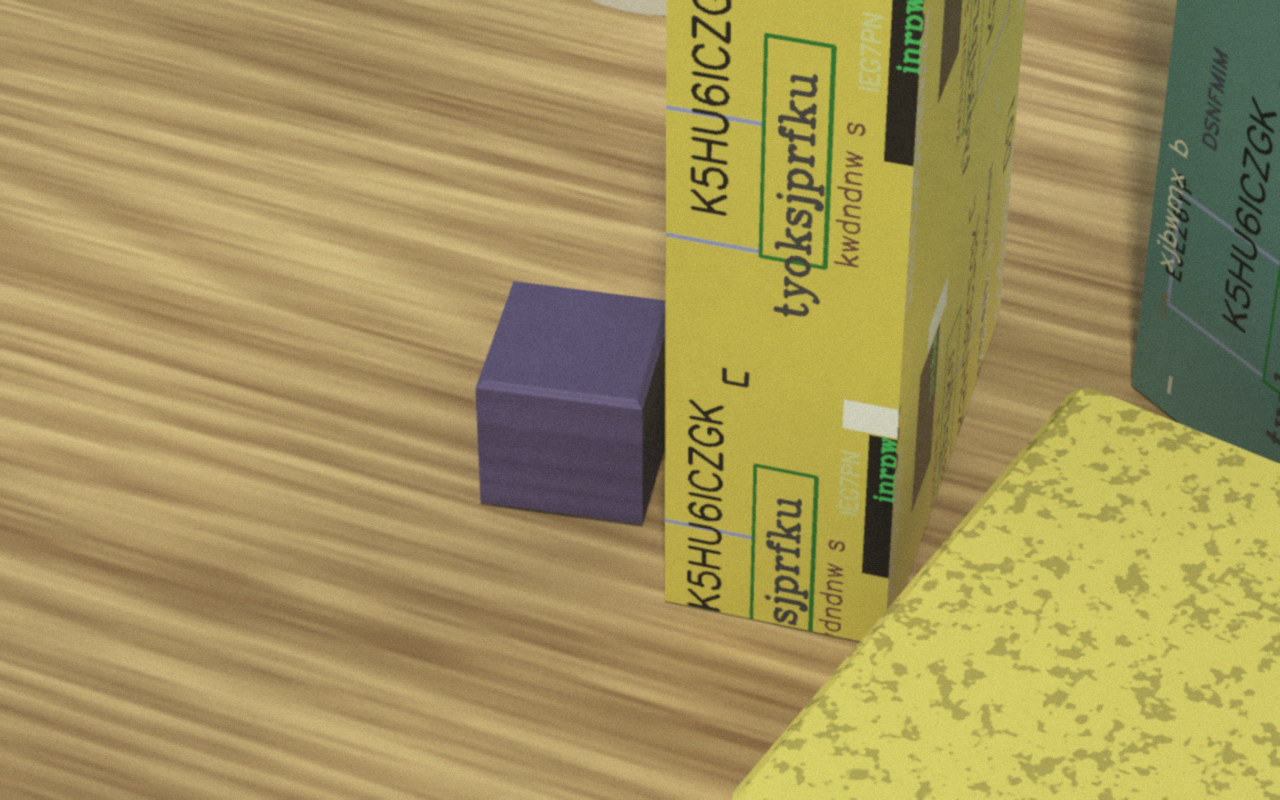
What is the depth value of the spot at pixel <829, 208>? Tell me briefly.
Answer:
Close to 20.3 in.
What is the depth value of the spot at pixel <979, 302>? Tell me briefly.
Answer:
Close to 23.7 in.
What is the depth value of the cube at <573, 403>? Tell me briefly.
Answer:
Close to 22.6 in.
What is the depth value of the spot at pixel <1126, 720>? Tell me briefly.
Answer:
Close to 20.0 in.
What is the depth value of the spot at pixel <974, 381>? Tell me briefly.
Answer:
Close to 24.2 in.
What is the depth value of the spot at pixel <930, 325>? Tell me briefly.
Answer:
Close to 21.7 in.
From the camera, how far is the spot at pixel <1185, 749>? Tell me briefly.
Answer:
Roughly 19.8 in.
